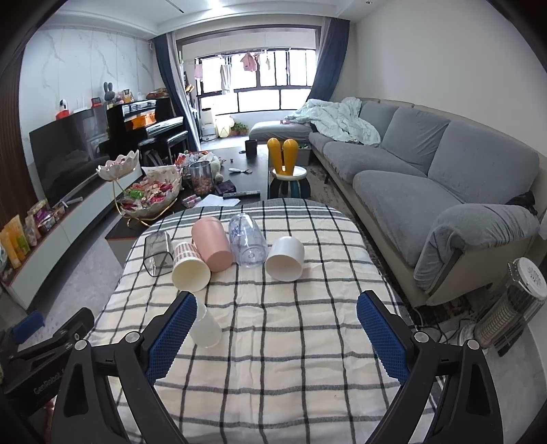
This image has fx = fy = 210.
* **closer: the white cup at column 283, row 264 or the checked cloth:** the checked cloth
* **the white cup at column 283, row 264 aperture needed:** 62 millimeters
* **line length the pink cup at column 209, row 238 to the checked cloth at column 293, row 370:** 285 millimeters
